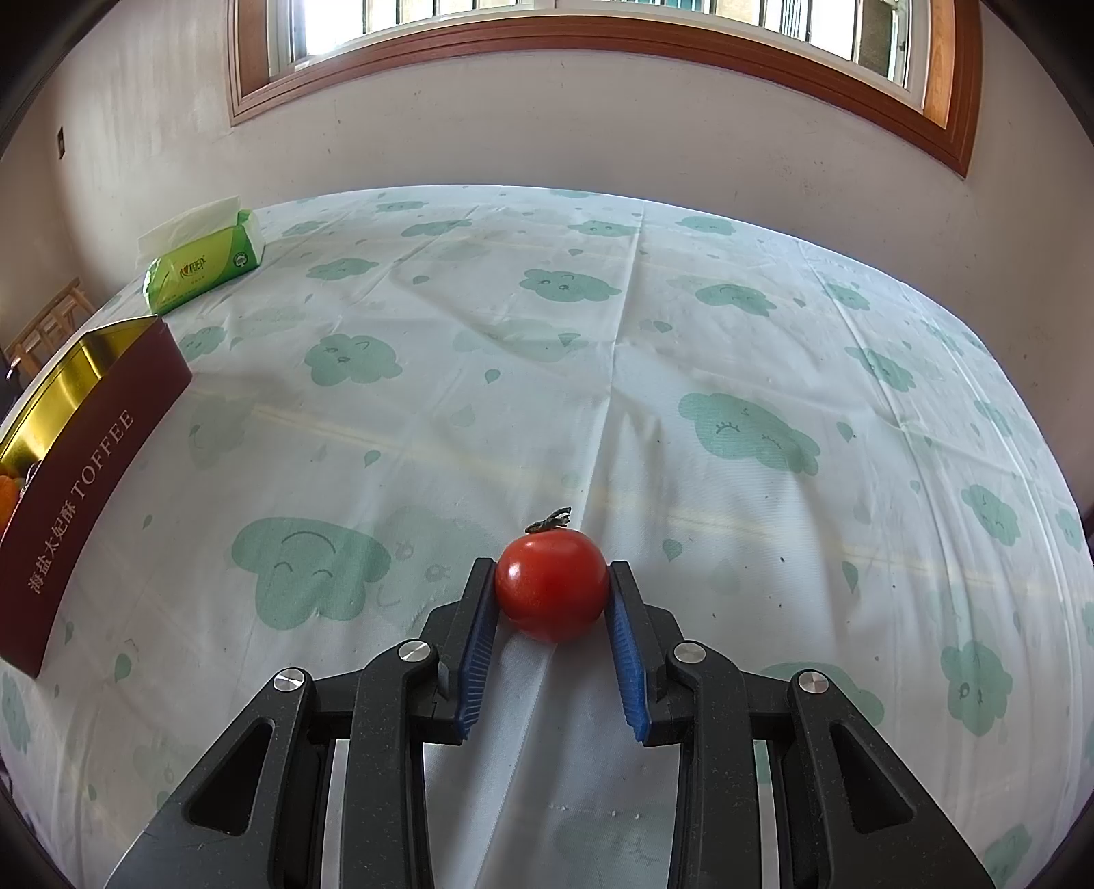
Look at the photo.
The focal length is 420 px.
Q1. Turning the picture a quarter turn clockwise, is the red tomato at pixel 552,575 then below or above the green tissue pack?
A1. below

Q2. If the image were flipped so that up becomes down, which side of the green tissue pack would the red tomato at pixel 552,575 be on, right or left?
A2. right

